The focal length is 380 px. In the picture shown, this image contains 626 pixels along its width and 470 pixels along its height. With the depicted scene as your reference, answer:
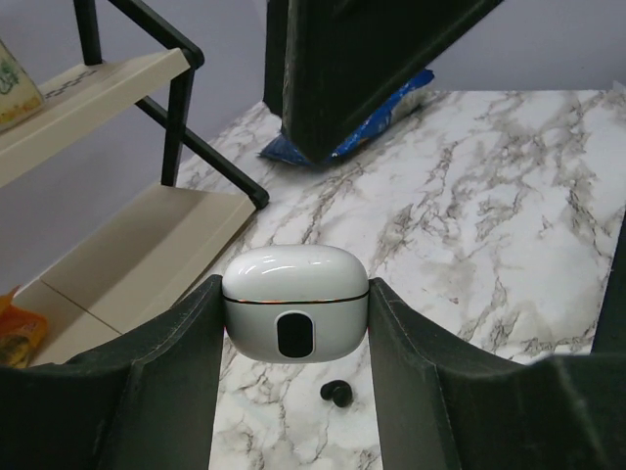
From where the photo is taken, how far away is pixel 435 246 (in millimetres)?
412

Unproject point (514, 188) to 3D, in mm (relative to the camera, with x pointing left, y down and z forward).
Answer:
(-231, -59, 440)

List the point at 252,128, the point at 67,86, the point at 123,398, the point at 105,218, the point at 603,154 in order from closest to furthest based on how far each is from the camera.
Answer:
the point at 123,398 → the point at 603,154 → the point at 67,86 → the point at 105,218 → the point at 252,128

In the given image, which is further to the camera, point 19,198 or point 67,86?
point 19,198

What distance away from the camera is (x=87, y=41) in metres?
0.492

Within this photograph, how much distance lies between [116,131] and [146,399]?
69.3 cm

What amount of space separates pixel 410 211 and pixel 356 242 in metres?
0.077

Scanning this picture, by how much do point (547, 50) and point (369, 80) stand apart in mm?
636

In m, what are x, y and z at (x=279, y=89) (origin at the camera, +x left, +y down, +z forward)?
(0.017, -0.070, 0.179)

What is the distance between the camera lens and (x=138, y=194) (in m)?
0.708

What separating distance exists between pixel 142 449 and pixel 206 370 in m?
0.041

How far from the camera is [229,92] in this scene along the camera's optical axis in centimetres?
82.9

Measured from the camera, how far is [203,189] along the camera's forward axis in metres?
0.659

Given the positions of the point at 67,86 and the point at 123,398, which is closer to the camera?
the point at 123,398

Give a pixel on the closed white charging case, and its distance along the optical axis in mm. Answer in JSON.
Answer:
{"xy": [294, 313], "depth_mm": 129}

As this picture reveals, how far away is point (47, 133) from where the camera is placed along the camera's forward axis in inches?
12.60

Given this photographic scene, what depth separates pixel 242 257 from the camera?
0.445 ft

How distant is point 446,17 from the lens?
0.092m
